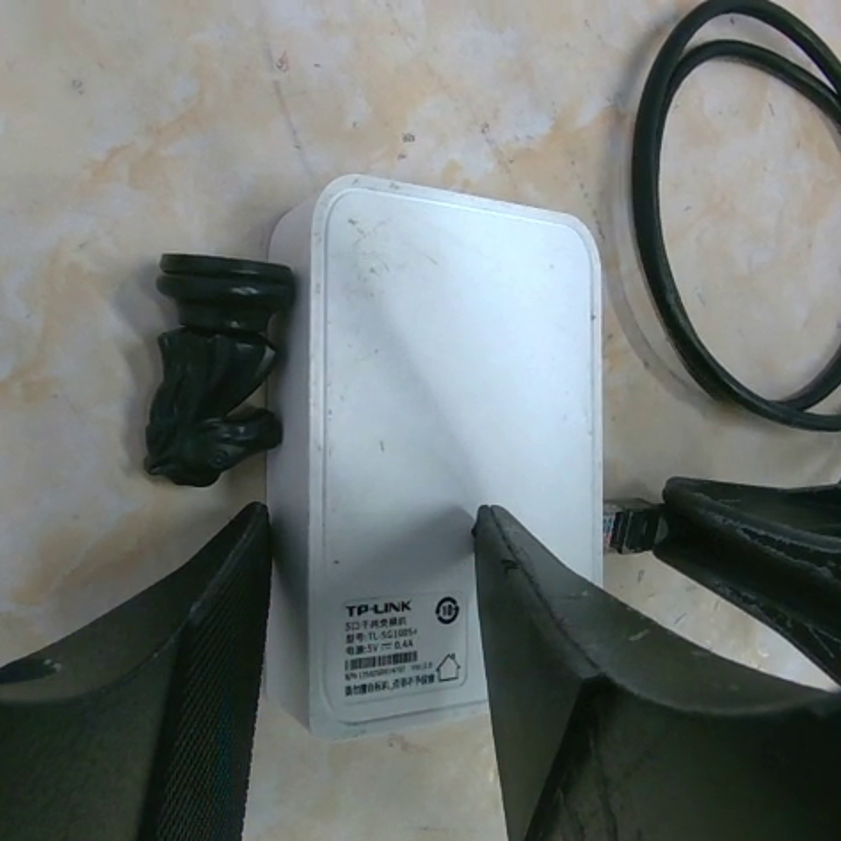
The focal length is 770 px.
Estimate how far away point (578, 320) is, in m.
0.165
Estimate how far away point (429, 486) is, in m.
0.146
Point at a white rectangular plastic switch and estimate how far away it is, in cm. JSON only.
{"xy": [434, 386], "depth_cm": 14.7}
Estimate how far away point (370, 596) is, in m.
0.139
